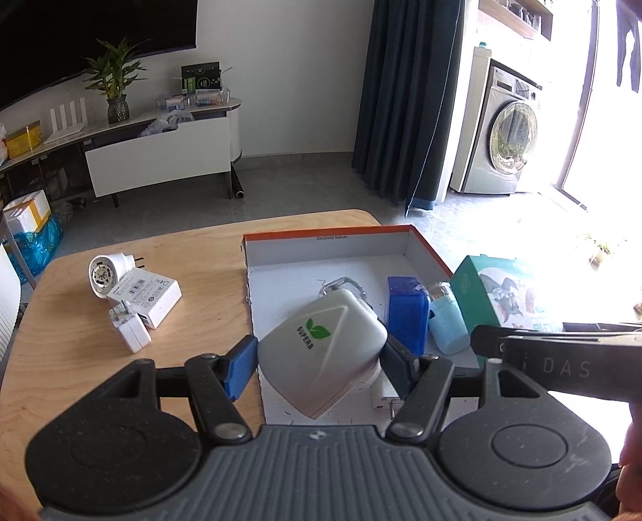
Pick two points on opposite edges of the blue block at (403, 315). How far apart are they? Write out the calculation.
Real size ≈ 3.5 cm
Endpoints: (386, 315), (429, 316)
Size in the image = √((429 − 386)² + (316 − 315)²) = 43 px
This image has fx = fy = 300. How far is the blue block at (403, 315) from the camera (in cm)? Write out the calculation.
Depth = focal length × real size ÷ size in the image = 300 × 3.5 ÷ 43 = 24.4 cm
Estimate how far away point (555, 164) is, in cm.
182.2
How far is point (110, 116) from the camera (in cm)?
96.5
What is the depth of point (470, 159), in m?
1.498
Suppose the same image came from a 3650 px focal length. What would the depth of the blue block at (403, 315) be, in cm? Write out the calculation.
Depth = focal length × real size ÷ size in the image = 3650 × 3.5 ÷ 43 = 297.1 cm
